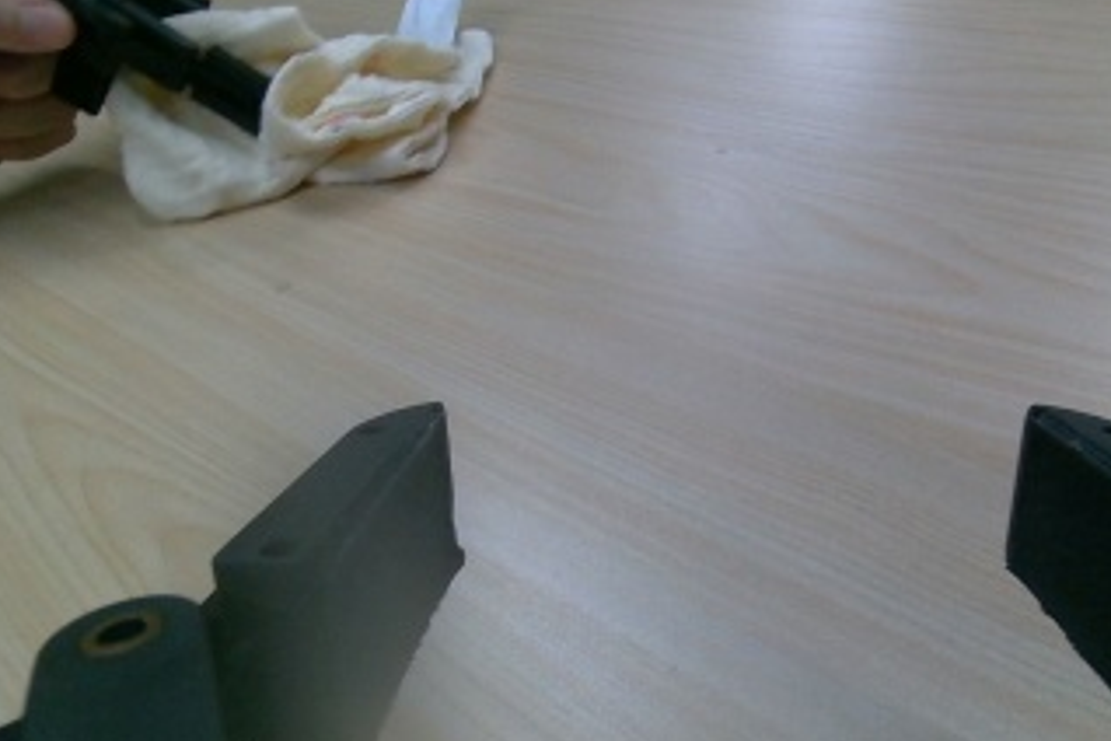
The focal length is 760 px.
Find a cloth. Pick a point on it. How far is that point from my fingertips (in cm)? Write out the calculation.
Where the fingertips would meet: at (722, 442), depth ~ 11.2 cm
Cloth: at (368, 92), depth ~ 29.8 cm
Forward = object depth - fingertip depth = 29.8 - 11.2 = 18.6 cm
Right of the fingertips ~ -12.5 cm
Down from the fingertips ~ -12.7 cm
Distance = sqrt(forward**2 + right**2 + down**2) = sqrt(18.6**2 + (-12.5)**2 + (-12.7)**2) = 25.8 cm
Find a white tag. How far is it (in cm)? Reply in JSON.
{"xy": [434, 15], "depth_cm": 36.9}
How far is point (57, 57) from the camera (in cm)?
29.1
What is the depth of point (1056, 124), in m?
0.261
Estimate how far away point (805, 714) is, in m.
0.138
